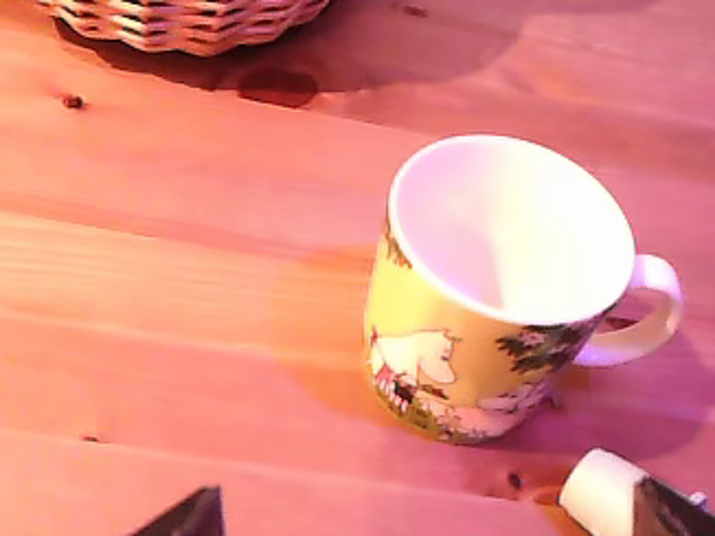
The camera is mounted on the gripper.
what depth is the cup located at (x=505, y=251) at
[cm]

37.2 centimeters.

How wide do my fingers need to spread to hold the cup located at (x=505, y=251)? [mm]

97 millimeters.

